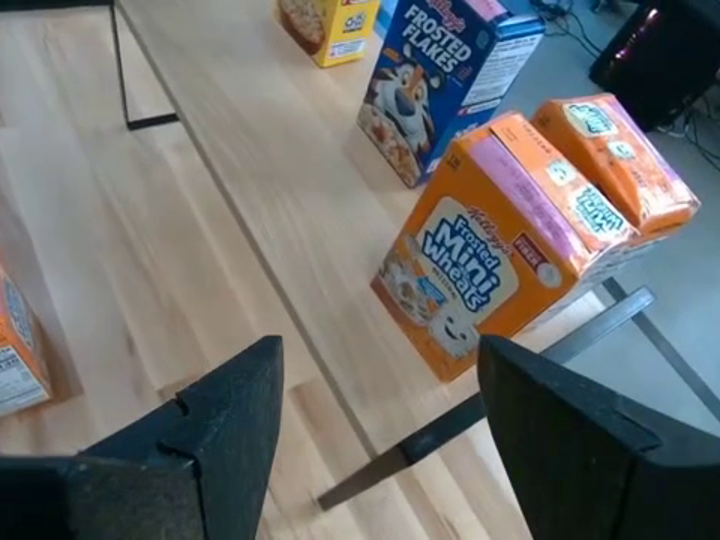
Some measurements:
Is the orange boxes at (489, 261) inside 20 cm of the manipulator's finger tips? yes
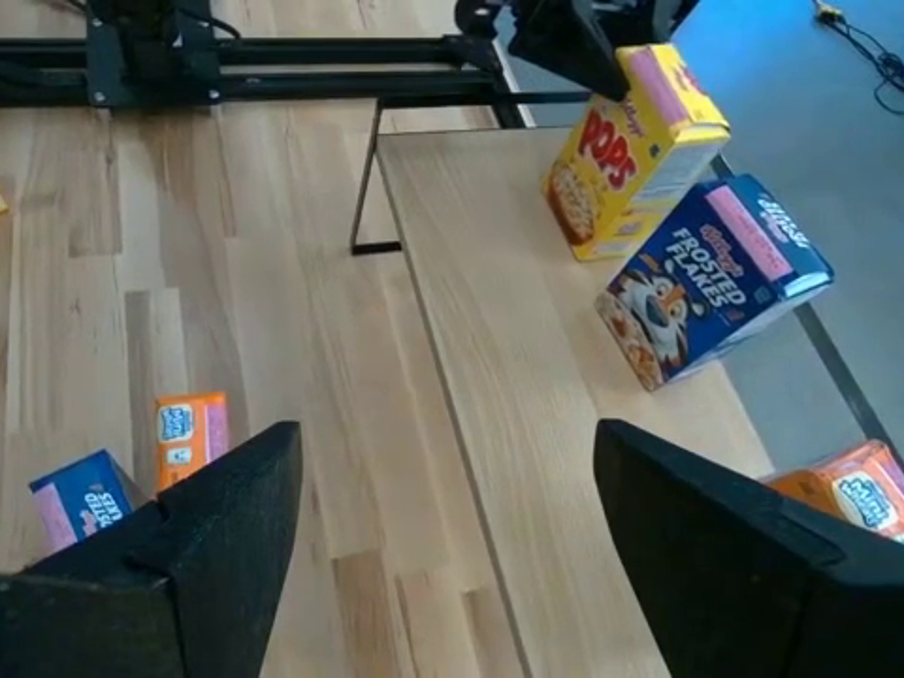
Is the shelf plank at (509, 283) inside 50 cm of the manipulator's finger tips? yes
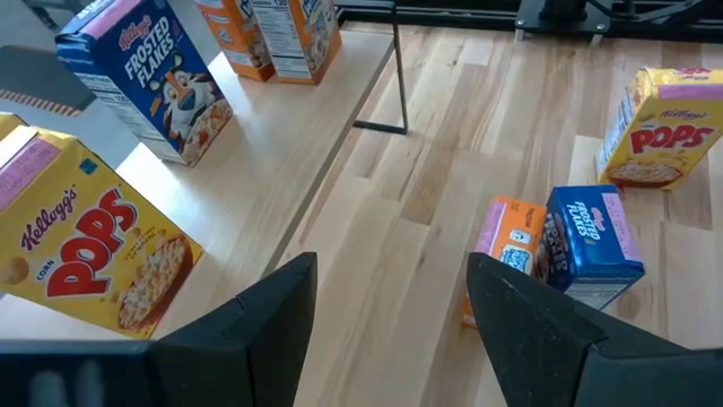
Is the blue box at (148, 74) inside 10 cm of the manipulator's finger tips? no
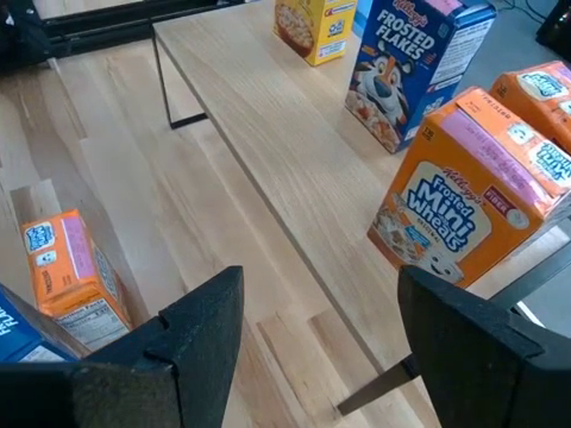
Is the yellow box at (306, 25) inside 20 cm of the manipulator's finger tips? no
